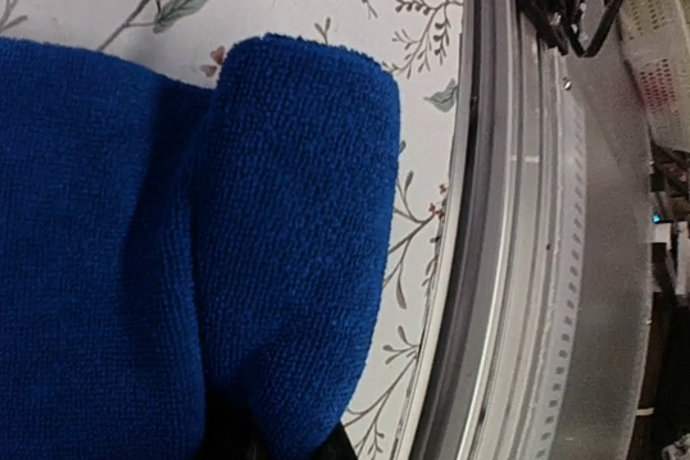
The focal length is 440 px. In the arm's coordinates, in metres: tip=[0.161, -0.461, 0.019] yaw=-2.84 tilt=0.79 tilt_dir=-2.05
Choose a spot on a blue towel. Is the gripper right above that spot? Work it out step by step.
Blue towel: at (118, 241)
Going straight down, the gripper lands at: (249, 408)
Offset right in the picture ≈ -0.036 m
Offset up in the picture ≈ 0.045 m
Picture right, in the arm's axes = (cos(yaw), sin(yaw)) = (cos(-2.84), sin(-2.84)) = (-0.955, -0.297)
Picture up, in the arm's axes = (-sin(yaw), cos(yaw)) = (0.297, -0.955)
Move = offset right · picture right + offset up · picture up = -0.036 · (-0.955, -0.297) + 0.045 · (0.297, -0.955) = (0.048, -0.032) m
Target = tip + move = (0.161, -0.461) + (0.048, -0.032) = (0.209, -0.493) m
Length of the move = √(0.048² + (-0.032)²) = 0.058 m
Lined up (within 0.02 m)? 0.058 ≥ 0.02, so no
